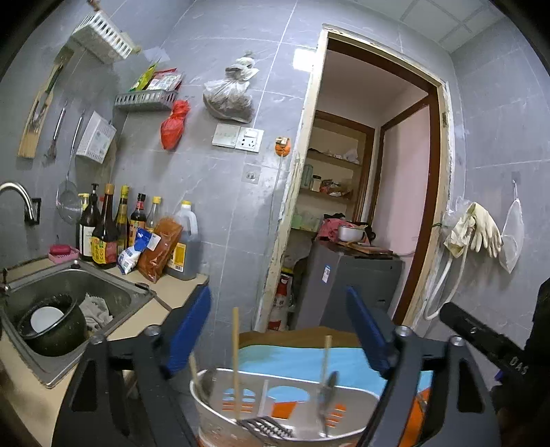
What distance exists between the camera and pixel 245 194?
705 millimetres

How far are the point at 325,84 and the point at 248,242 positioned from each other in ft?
6.064

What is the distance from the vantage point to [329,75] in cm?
149.2

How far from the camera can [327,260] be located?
124.1cm

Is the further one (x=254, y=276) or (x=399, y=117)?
(x=399, y=117)

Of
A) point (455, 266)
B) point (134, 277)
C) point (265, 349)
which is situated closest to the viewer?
point (265, 349)

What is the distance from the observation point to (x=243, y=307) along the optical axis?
75.0cm

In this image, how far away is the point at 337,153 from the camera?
79.40 inches

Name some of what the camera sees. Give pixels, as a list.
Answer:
- holder [220,418]

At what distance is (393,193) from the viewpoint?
58.69 inches

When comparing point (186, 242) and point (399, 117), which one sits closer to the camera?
point (186, 242)

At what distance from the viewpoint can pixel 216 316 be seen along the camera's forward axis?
74.6cm

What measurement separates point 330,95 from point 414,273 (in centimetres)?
189.6

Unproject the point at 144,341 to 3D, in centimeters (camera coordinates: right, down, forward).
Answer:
(-5.7, 4.7, 6.9)

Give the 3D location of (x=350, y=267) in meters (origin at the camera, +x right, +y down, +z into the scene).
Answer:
(0.413, 0.196, 1.118)

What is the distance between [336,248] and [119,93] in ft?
4.728

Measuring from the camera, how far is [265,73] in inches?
25.59

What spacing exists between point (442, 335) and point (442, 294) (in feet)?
0.657
